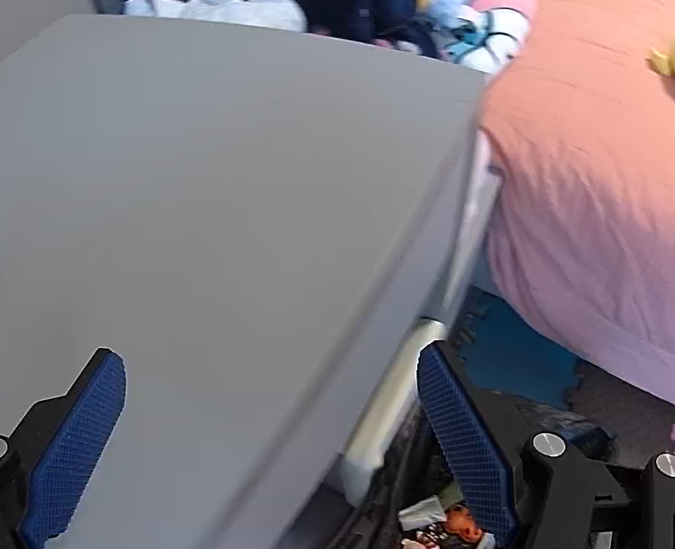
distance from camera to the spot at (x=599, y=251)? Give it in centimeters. Depth: 64.2 cm.
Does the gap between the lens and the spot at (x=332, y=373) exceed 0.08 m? Yes
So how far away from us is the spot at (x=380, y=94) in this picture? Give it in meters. Roughly 0.268 m from the viewpoint.
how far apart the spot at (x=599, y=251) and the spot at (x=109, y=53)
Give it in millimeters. Straight line: 701 mm.
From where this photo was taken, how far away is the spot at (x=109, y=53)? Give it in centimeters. Estimated at 34.5 cm.
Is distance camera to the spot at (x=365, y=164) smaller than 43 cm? Yes
